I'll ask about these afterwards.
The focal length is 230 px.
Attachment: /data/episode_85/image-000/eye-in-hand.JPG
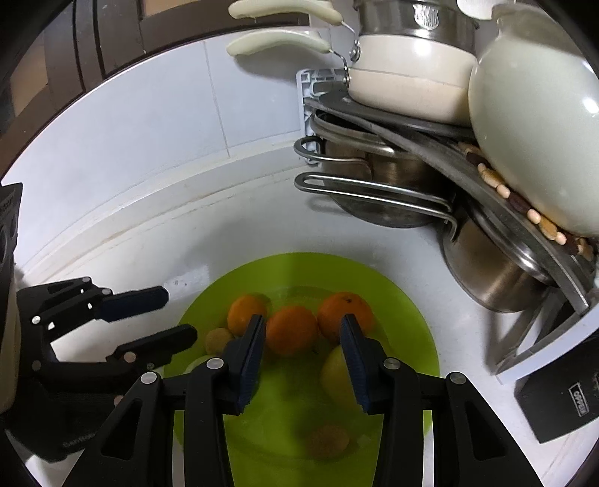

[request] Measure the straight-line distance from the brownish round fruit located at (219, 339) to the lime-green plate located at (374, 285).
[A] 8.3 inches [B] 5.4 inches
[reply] [B] 5.4 inches
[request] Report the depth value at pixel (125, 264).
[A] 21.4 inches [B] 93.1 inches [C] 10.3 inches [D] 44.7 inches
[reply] [C] 10.3 inches
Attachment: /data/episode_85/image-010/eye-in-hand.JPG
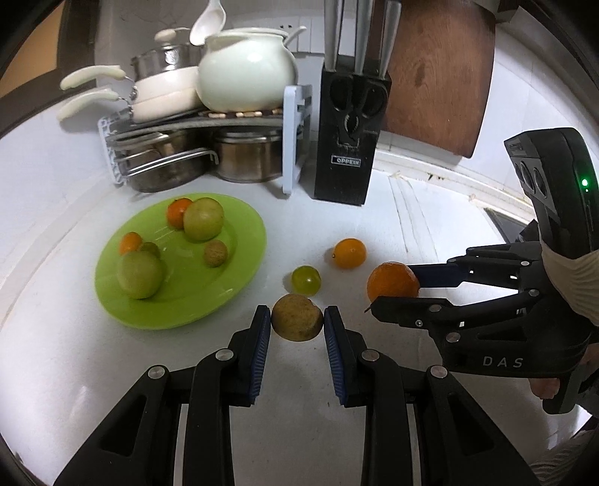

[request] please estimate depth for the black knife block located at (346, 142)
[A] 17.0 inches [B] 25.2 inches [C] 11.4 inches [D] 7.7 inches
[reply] [C] 11.4 inches
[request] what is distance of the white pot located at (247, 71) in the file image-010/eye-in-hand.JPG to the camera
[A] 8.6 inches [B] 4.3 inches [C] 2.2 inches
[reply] [A] 8.6 inches
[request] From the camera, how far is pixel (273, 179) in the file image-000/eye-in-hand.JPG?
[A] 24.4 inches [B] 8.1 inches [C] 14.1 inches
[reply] [C] 14.1 inches
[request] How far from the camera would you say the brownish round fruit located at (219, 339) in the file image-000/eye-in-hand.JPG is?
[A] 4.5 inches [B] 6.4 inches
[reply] [B] 6.4 inches
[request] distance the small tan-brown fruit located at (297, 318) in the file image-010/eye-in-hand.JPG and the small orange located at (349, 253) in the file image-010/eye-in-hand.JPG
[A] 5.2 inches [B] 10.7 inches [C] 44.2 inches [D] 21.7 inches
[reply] [A] 5.2 inches
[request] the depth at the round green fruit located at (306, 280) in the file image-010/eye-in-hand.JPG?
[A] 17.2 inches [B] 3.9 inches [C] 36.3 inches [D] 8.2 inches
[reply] [D] 8.2 inches
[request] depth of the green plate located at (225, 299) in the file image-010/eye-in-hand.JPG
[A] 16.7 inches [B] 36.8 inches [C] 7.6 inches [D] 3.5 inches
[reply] [C] 7.6 inches
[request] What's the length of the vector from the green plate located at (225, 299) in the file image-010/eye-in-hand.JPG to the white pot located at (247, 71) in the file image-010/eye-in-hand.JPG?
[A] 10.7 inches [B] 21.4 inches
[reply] [A] 10.7 inches
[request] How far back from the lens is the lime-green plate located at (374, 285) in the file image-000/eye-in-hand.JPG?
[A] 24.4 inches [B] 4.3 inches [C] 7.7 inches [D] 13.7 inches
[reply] [C] 7.7 inches
